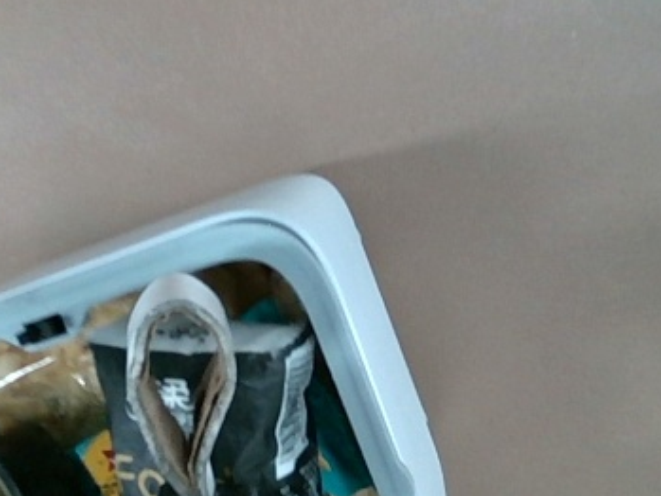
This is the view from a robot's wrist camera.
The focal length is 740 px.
What is the direct line distance between the surface at column 599, row 74 and the surface at column 495, row 368 in cm? Just the number.
11.3
Depth-wise, which is further back, the surface at column 495, row 368 or the surface at column 269, row 474?
surface at column 495, row 368
How far does the camera sit from the surface at column 599, row 74 in cm? Just the number.
26.3
Depth to the surface at column 559, row 347, please. I need it in cm. Just the number.
28.7
how far the surface at column 269, row 474 from the surface at column 508, row 195
I need it in cm. Just the number.
14.4
If you measured from the camera, would the surface at column 292, row 476 or the surface at column 508, row 195 be closer?
surface at column 292, row 476
how far is the surface at column 495, row 345 from the surface at column 559, row 347 in real life
I need it in cm. Just the number.
2.4
